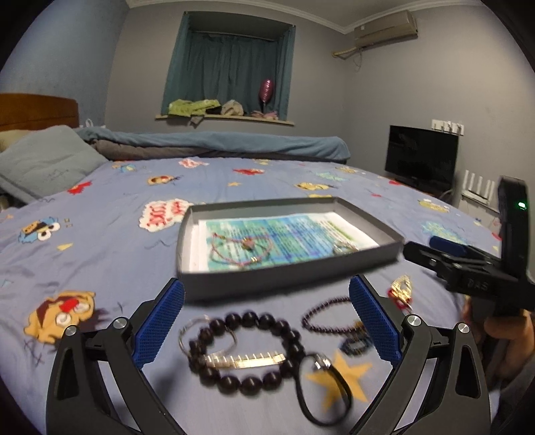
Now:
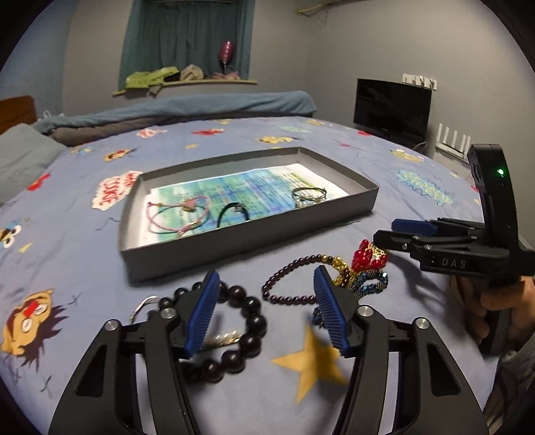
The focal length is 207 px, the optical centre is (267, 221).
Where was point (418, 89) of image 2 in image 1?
[446, 135]
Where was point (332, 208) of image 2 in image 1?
[364, 256]
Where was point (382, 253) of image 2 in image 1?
[407, 296]
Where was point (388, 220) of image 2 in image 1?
[410, 268]
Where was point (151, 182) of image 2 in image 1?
[199, 214]
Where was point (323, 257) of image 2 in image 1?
hidden
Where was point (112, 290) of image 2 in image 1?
hidden
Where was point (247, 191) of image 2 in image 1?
[288, 235]
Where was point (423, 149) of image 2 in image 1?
[450, 197]
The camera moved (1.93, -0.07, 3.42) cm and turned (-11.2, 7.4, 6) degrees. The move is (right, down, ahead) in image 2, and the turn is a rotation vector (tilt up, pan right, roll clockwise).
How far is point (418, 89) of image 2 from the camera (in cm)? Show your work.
Match in image 1: (446, 135)
Lens distortion: too large to triangulate
Depth ≈ 94.6 cm
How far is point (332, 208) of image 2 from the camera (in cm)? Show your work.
Match in image 1: (364, 256)
Lens distortion: too large to triangulate
Depth ≈ 20.8 cm
